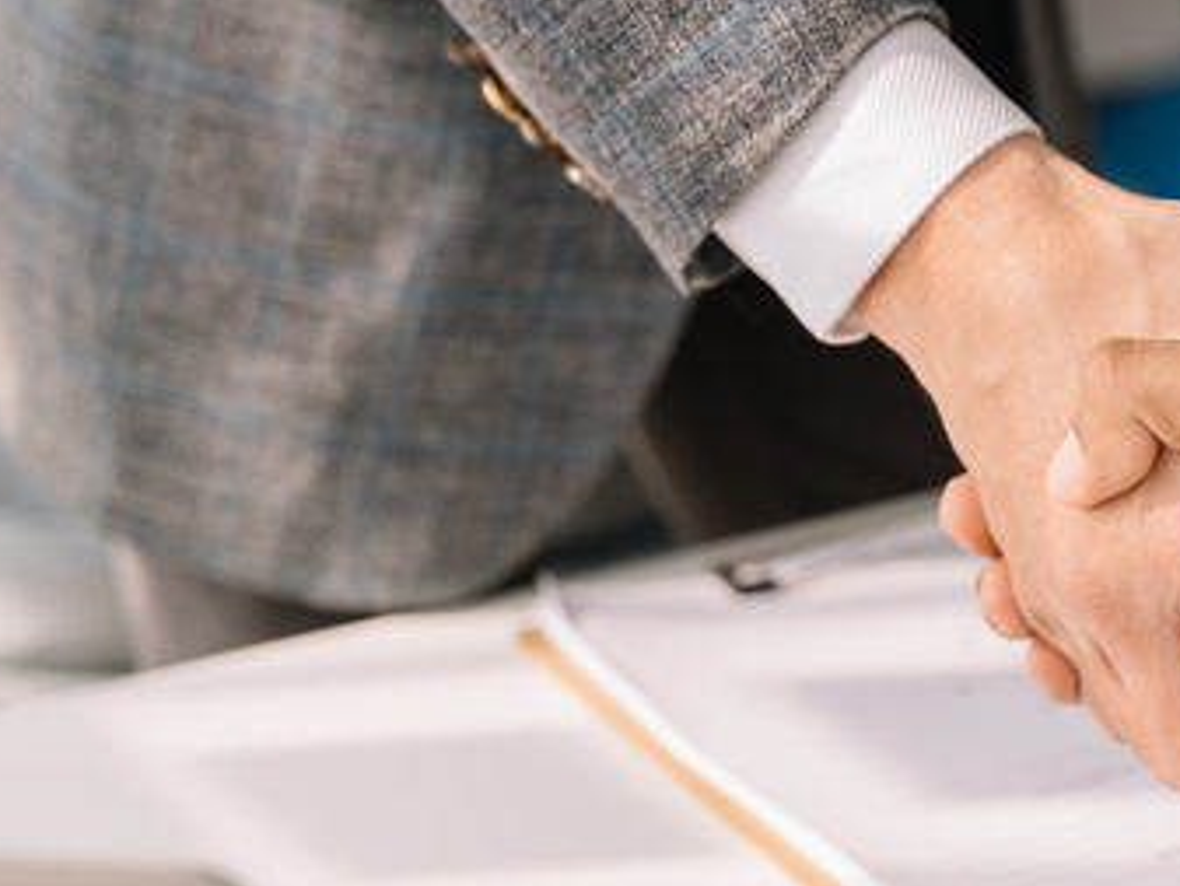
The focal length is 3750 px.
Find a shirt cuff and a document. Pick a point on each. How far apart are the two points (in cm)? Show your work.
Shirt cuff: at (866, 173), depth ~ 102.2 cm
Document: at (1010, 796), depth ~ 106.0 cm
Offset across the image ~ 17.6 cm
Depth offset = 106.0 - 102.2 = 3.8 cm
Straight-line distance = sqrt(offset across the image**2 + depth offset**2) = sqrt(17.6**2 + 3.8**2) = 18.0 cm
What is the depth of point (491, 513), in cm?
122.9
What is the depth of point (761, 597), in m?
1.191
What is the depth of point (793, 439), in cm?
141.5
